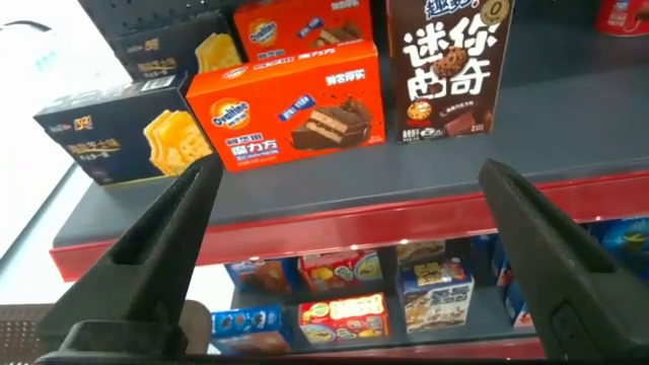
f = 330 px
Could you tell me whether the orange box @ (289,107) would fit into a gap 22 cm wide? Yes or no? Yes
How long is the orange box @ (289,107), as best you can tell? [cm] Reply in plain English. Measured end to end, the orange box @ (289,107) is approximately 17.3 cm.
